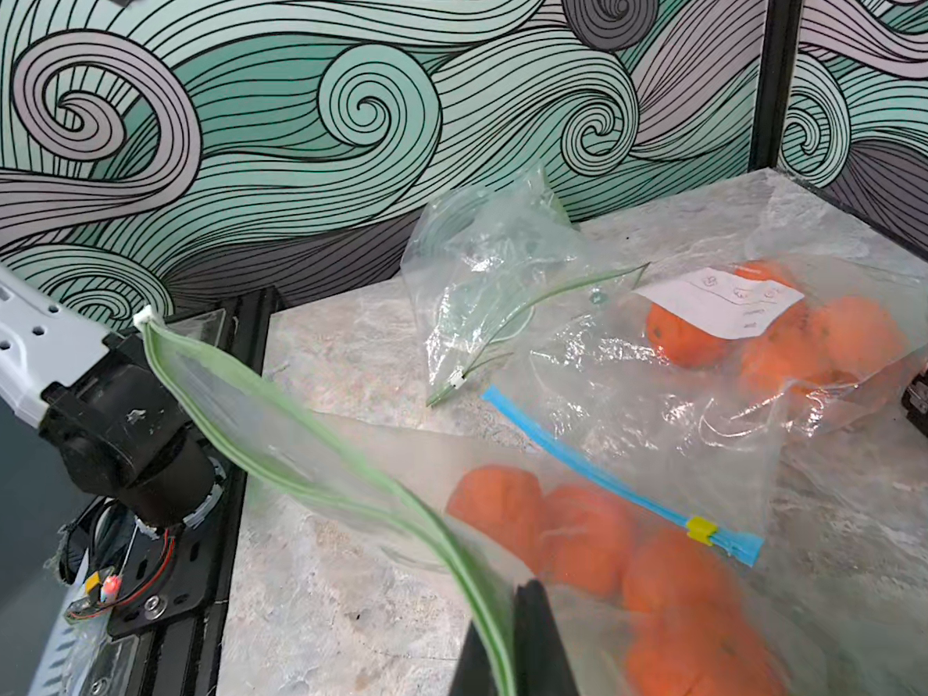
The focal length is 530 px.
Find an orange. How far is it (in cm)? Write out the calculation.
Position in the image: (496, 501)
Edge pixels: (463, 476), (540, 528)
Size in the image = sqrt((540 - 463)^2 + (528 - 476)^2) = 93 px
Actual size: about 7.0 cm
Depth = focal length * actual size / size in the image = 530 * 7.0 / 93 = 39.9 cm
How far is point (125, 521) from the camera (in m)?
0.44
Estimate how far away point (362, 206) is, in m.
0.70
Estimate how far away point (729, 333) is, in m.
0.40
